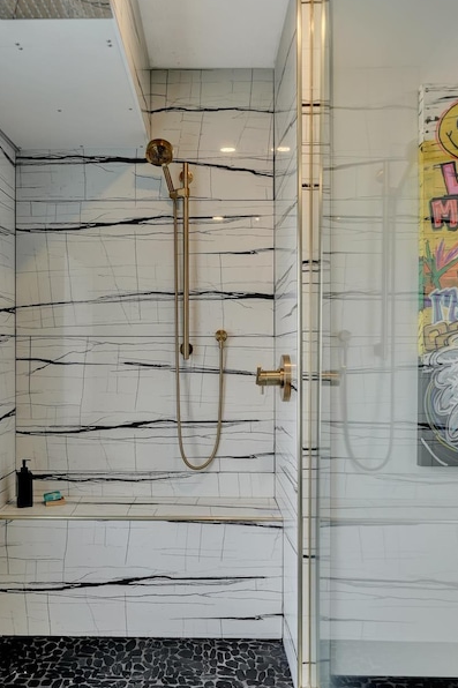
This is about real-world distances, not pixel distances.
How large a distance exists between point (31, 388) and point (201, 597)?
1144 mm

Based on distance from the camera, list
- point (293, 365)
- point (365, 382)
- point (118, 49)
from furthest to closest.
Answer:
1. point (293, 365)
2. point (118, 49)
3. point (365, 382)

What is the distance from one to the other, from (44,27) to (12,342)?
131 cm

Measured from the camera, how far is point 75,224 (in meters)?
2.50

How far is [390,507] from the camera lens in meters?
1.09

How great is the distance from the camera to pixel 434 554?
0.85 metres

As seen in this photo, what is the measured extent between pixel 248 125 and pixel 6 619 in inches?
89.7

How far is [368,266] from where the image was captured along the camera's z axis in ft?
4.15

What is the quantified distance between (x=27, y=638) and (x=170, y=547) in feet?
2.15

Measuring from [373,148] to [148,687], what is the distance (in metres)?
1.73

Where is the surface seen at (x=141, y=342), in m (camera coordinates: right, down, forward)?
(-0.39, 0.00, 2.49)

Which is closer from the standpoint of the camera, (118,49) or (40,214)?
(118,49)

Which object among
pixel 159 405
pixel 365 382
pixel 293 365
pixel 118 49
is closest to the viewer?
pixel 365 382

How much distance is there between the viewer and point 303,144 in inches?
73.7

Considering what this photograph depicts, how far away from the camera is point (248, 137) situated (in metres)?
2.53

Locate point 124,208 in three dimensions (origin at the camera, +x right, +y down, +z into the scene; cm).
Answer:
(-47, -60, 251)

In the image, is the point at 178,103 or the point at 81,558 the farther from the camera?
the point at 178,103

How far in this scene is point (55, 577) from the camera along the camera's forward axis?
212 centimetres

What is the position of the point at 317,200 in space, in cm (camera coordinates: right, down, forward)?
(27, -44, 180)

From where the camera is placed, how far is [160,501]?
2.42 metres

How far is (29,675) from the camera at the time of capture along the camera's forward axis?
72.6 inches

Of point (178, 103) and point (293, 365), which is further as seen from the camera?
point (178, 103)

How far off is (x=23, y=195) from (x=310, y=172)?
1344 mm
